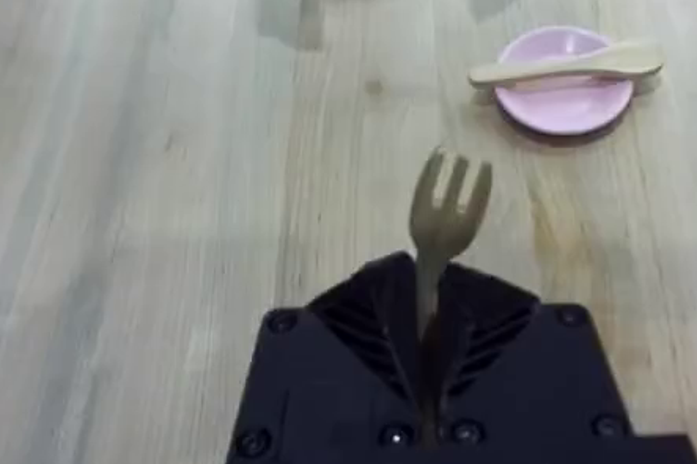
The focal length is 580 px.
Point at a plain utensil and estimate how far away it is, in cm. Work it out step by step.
Position in the image: (623, 62)
Endpoints: (475, 69), (663, 58)
Span in the image = sqrt((663 - 475)^2 + (69 - 58)^2) = 188 px
True span: about 10.6 cm
Depth = focal length * true span / span in the image = 580 * 10.6 / 188 = 32.7 cm
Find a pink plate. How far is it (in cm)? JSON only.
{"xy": [567, 106], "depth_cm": 32.7}
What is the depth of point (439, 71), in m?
0.359
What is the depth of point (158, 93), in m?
0.372
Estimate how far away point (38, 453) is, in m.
0.276
